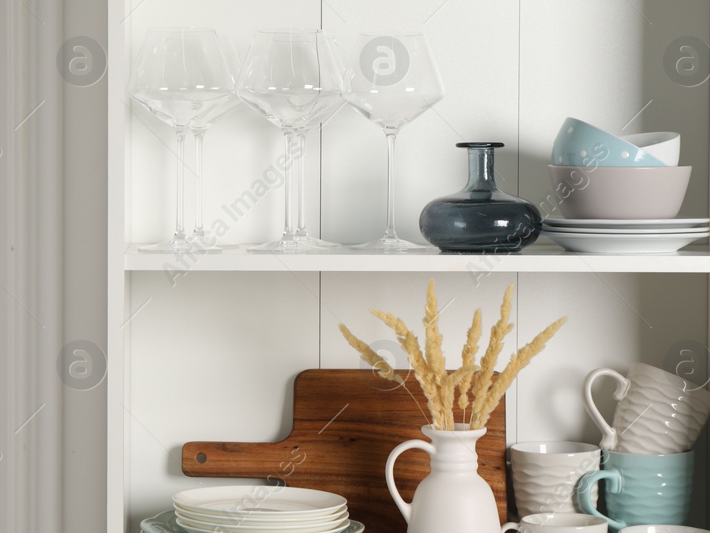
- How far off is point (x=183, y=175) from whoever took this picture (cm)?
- around 146.9 centimeters
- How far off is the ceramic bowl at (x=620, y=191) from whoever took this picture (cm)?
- around 133.7 centimeters
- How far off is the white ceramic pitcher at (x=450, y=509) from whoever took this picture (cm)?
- around 134.7 centimeters
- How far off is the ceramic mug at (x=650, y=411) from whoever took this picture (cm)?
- around 142.5 centimeters
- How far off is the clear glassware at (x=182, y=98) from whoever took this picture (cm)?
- around 137.6 centimeters
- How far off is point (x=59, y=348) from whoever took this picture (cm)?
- around 147.5 centimeters
